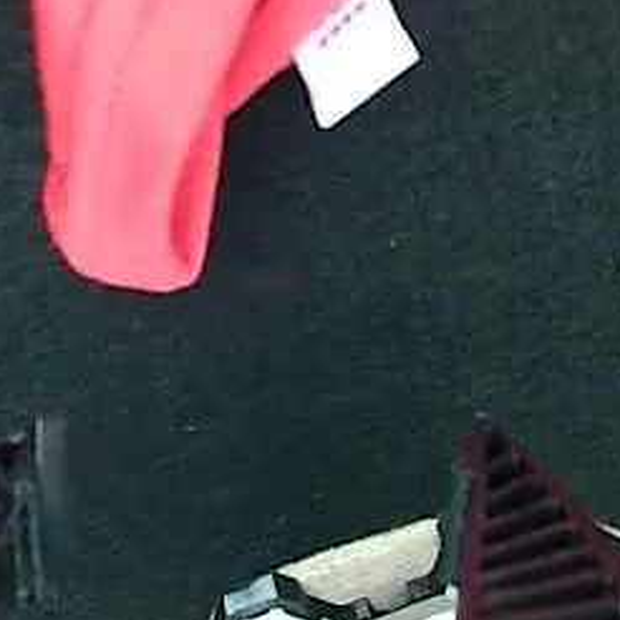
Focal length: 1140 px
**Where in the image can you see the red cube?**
Red cube not visible.

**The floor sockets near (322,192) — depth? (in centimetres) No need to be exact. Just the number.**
Not in frame.

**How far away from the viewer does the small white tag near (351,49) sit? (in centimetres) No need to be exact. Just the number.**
17

